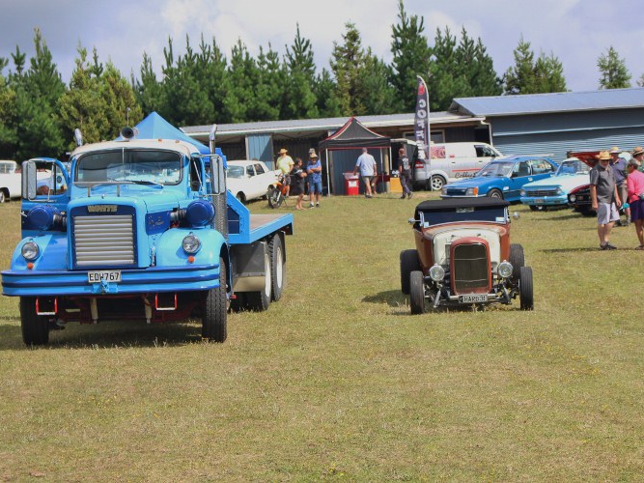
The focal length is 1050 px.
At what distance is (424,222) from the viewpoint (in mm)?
13482

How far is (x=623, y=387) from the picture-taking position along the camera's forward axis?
836cm

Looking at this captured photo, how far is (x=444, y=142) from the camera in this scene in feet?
158

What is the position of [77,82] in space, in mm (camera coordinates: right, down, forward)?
(-12273, -7981, 53160)

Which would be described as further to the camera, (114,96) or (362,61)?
(362,61)

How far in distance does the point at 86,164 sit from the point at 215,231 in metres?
1.94

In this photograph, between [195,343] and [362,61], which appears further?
[362,61]

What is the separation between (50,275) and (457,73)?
58.0 metres

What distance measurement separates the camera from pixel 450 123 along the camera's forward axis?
46.3 metres

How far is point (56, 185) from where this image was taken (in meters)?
13.0

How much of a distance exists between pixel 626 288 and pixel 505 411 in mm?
7569

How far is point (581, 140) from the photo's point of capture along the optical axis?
47951 millimetres

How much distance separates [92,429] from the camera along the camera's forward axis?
300 inches

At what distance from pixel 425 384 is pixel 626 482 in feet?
9.84

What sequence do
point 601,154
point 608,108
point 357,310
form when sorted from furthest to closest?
point 608,108 → point 601,154 → point 357,310

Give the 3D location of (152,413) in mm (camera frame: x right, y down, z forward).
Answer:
(-1298, 1317, 8075)

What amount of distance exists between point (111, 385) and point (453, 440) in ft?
11.7

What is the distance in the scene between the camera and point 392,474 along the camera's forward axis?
20.2 feet

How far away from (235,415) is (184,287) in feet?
10.5

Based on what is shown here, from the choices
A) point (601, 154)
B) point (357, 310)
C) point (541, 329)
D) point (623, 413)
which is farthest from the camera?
point (601, 154)

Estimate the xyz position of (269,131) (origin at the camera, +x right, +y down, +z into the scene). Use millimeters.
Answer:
(-2193, -4610, 44382)

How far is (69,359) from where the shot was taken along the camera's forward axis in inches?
420

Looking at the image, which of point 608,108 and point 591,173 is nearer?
point 591,173
